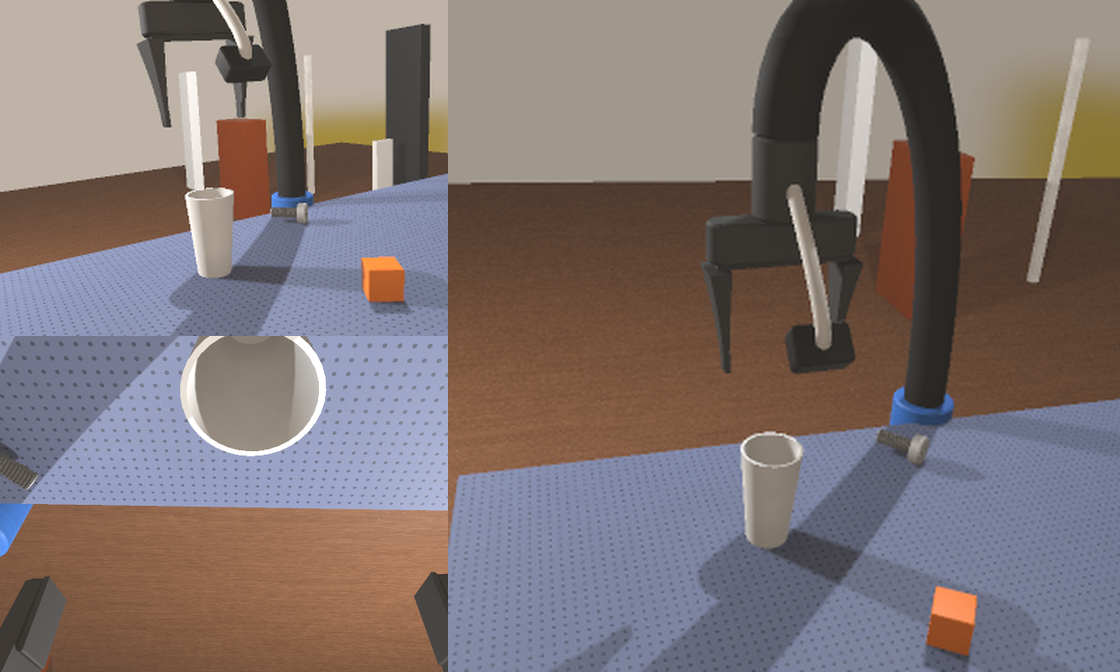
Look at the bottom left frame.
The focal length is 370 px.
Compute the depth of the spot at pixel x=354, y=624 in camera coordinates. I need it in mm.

approx. 1896 millimeters

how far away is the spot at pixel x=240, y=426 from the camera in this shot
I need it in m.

approx. 0.206 meters

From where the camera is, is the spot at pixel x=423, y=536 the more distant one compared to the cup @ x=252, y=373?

yep

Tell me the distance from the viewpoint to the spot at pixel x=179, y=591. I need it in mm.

approx. 1732 millimeters

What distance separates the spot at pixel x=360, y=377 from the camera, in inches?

approx. 11.1 inches

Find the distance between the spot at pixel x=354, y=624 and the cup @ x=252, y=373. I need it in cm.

approx. 192.1 centimeters

